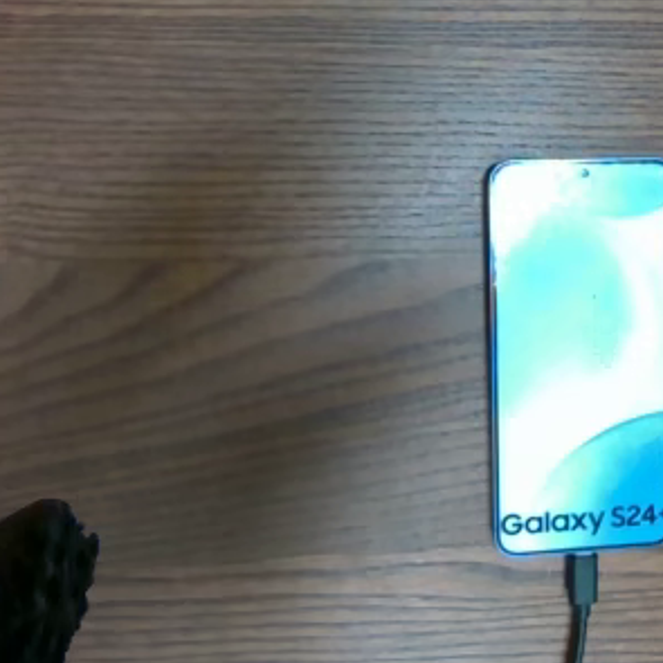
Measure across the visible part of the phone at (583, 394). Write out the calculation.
Actual span: about 15.7 cm
Opposite edges: (583, 160), (583, 549)
Span in the image = 549 - 160 = 389 px
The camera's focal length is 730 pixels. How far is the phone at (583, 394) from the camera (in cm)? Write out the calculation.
Distance = focal length * actual span / span in the image = 730 * 15.7 / 389 = 29.5 cm
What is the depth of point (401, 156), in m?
0.28
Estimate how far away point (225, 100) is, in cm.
27.4
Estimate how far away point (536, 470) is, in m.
0.29
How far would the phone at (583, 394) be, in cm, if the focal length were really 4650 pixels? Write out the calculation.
Distance = focal length * actual span / span in the image = 4650 * 15.7 / 389 = 187.7 cm
